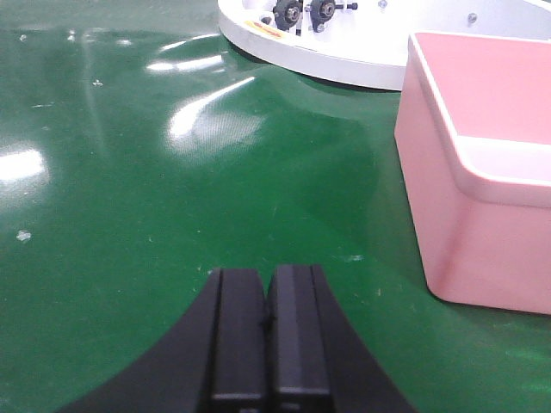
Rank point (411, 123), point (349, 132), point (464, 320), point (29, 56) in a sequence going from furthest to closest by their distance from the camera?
point (29, 56) > point (349, 132) > point (411, 123) > point (464, 320)

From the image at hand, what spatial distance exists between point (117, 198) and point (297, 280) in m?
0.272

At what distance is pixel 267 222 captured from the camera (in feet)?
1.087

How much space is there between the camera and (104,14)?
754mm

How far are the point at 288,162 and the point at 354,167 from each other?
0.061 m

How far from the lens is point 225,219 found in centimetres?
33.2

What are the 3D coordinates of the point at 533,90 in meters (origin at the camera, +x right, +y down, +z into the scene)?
(0.248, -0.091, 0.402)

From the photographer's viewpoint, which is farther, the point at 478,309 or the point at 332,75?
the point at 332,75

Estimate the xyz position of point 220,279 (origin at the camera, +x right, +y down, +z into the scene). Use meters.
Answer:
(-0.012, 0.023, 0.107)

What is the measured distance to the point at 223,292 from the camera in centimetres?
10.2

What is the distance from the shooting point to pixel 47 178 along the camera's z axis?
1.184ft

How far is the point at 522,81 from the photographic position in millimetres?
399

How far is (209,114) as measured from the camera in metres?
0.465

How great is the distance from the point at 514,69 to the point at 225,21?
1.316ft

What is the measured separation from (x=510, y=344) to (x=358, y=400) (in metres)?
0.233

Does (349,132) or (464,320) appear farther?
(349,132)

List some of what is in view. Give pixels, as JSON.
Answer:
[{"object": "pink bin", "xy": [482, 163]}]

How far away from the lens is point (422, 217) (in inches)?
12.06
